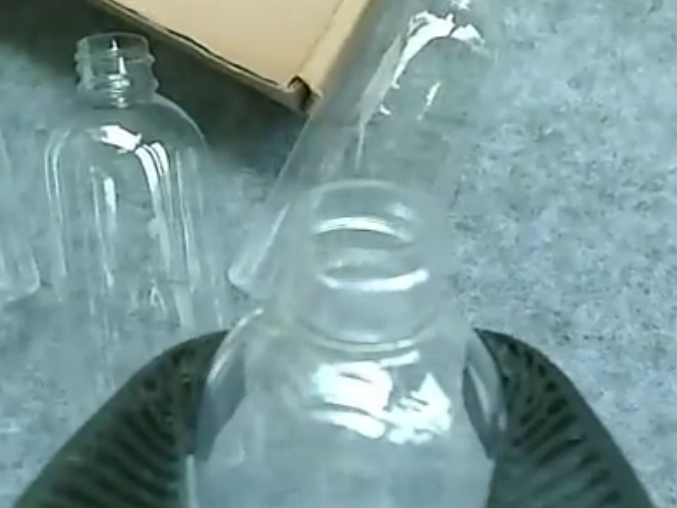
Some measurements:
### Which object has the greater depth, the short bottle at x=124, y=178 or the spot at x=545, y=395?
The short bottle at x=124, y=178 sits farther back.

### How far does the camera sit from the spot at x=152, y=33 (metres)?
Looks like 0.206 m.

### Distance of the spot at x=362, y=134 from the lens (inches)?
Roughly 8.9 in.

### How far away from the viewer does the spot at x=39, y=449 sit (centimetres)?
It's about 22.3 cm away.

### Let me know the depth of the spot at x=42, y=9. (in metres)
Roughly 0.223 m from the viewpoint.

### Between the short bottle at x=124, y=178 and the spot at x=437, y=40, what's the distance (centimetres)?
Just about 9.8 cm.

